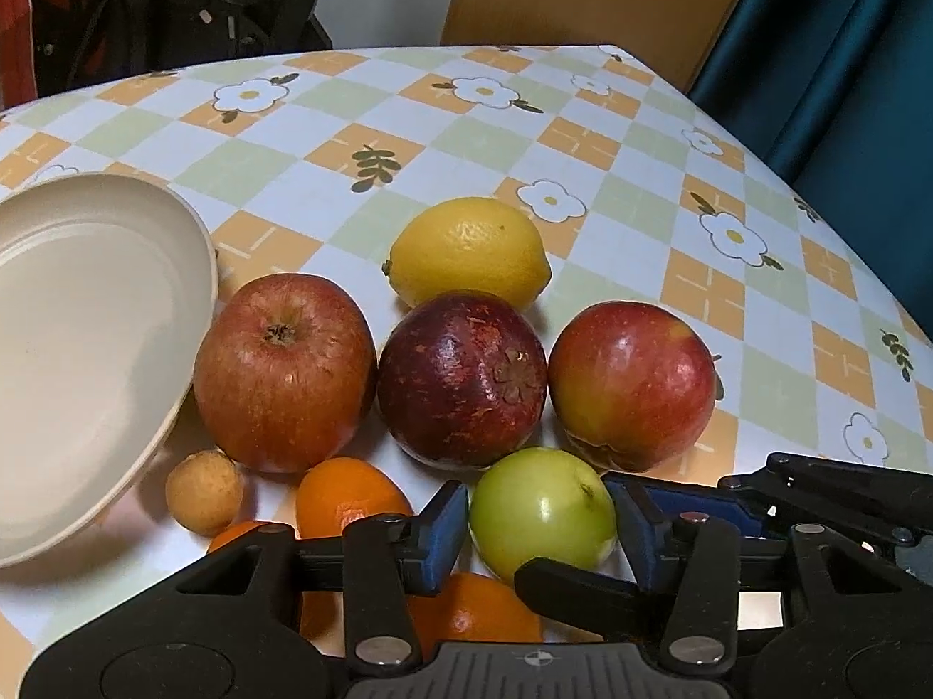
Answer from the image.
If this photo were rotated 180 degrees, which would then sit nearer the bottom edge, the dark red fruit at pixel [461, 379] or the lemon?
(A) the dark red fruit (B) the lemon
B
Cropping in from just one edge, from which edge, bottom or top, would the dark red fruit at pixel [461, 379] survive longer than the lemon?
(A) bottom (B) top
B
